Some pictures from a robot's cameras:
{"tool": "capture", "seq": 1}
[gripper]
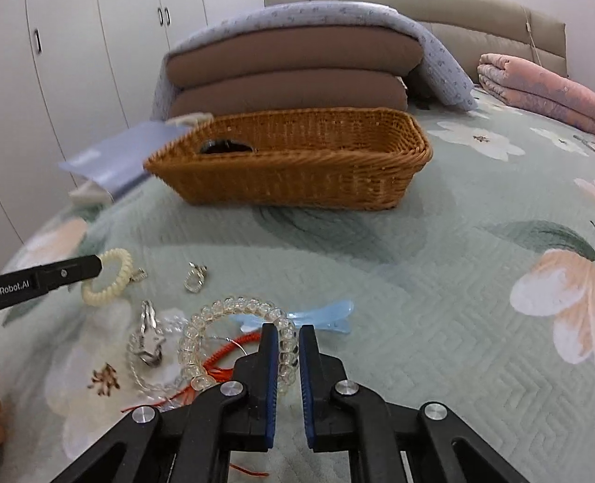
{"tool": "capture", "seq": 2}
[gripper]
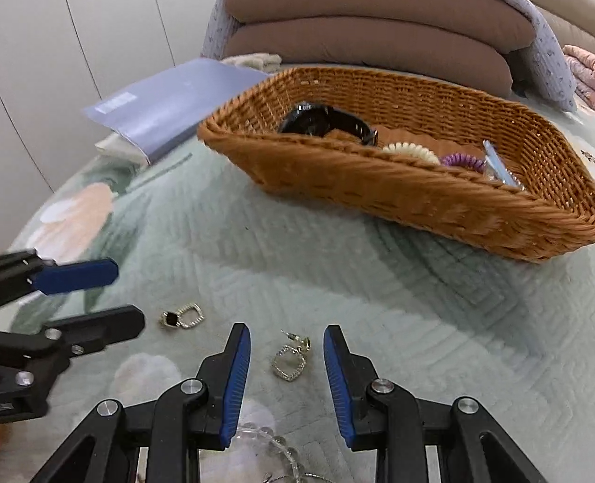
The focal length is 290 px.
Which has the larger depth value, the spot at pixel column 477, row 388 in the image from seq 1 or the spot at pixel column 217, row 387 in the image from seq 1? The spot at pixel column 477, row 388 in the image from seq 1.
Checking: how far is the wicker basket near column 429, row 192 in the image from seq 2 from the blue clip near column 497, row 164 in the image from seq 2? 8.4 cm.
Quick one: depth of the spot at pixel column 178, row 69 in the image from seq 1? 60.0 cm.
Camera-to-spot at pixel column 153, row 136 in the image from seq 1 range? 49.1 cm.
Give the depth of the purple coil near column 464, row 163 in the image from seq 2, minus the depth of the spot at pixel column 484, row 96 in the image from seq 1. -71.3 cm.
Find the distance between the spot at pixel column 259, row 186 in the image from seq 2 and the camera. 22.2 cm.
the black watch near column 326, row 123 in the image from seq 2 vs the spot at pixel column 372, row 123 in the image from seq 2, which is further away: The spot at pixel column 372, row 123 in the image from seq 2.
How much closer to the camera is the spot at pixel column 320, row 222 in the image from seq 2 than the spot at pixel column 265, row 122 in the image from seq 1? 18.7 cm.
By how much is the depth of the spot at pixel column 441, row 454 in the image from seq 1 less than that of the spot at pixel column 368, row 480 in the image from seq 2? 4.3 cm.
